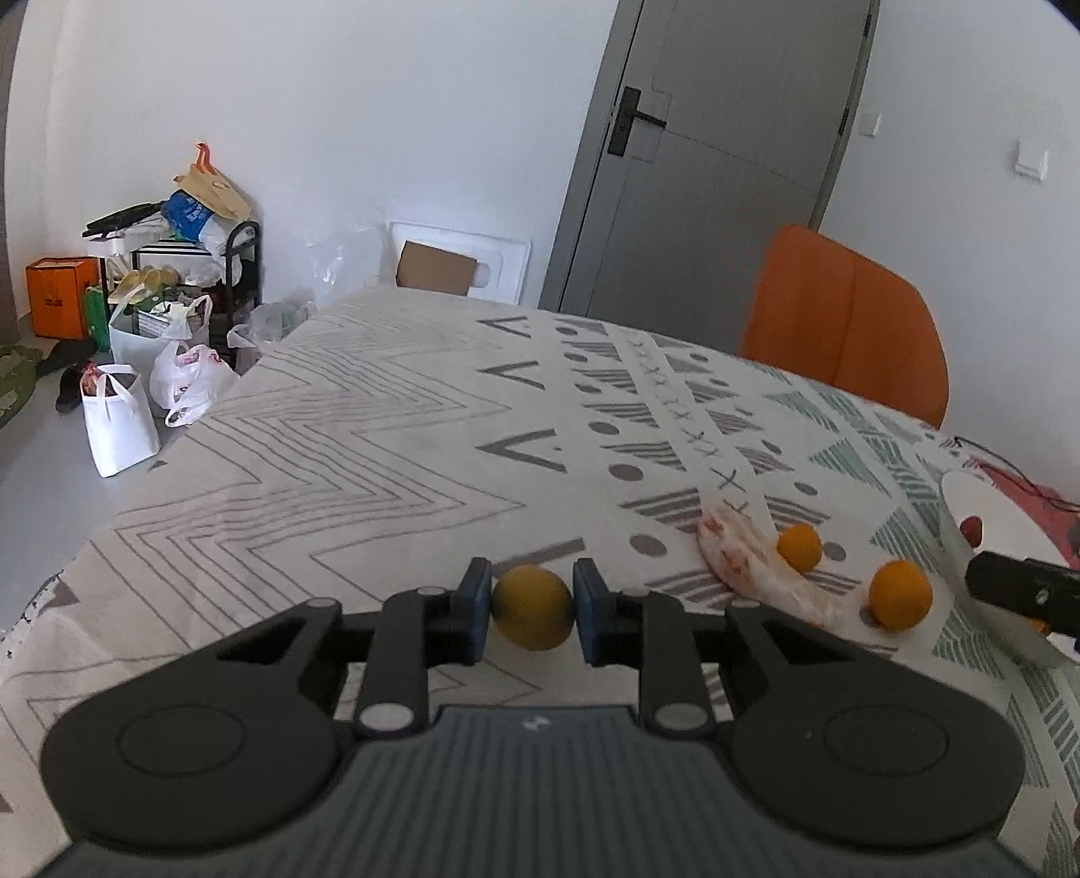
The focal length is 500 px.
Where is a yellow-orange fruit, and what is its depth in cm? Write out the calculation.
Position in the image: (532, 608)
Edge pixels: (532, 564), (532, 651)
Size in pixels = 651 − 564 = 87 px
Real size ≈ 2.4 cm
Distance from the camera = focal length × real size / size in pixels = 500 × 2.4 / 87 = 13.8 cm
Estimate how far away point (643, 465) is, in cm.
26.1
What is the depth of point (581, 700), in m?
0.150
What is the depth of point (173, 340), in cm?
109.3
